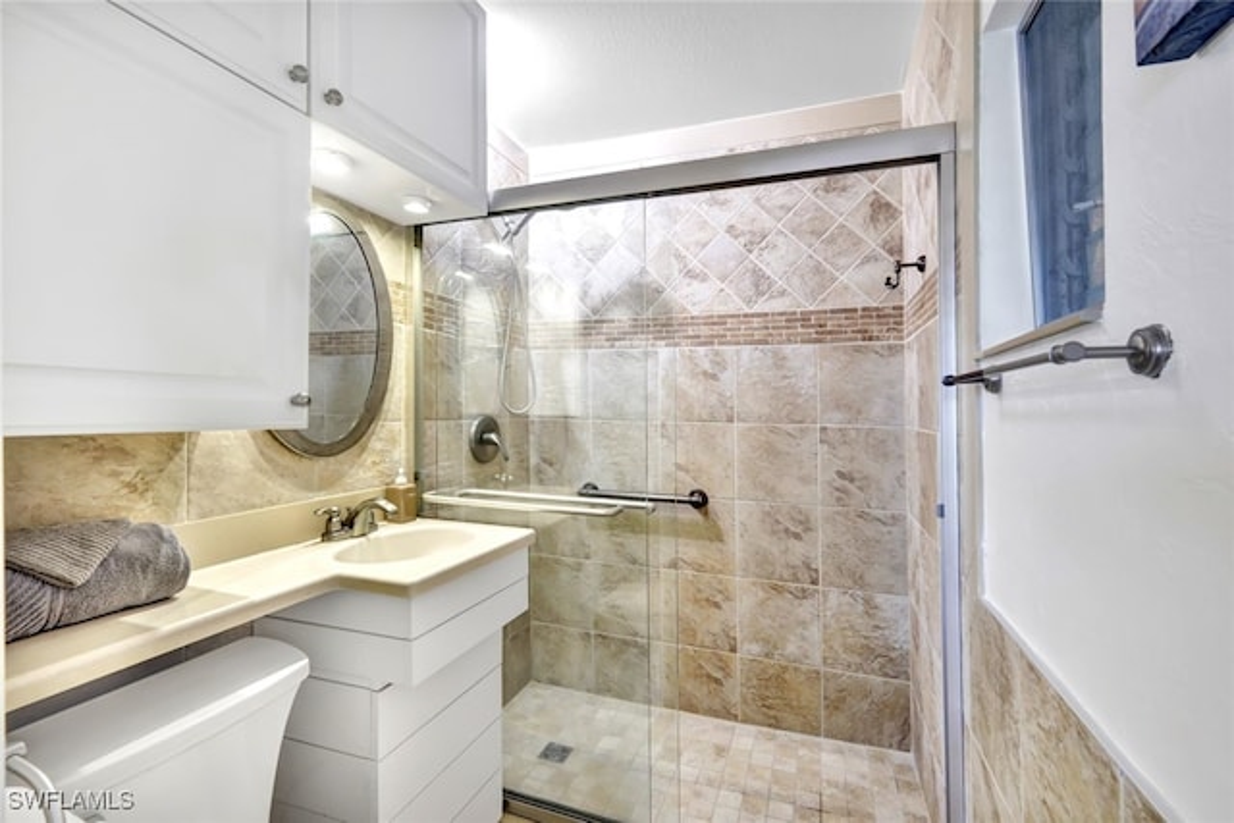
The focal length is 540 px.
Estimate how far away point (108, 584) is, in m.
0.936
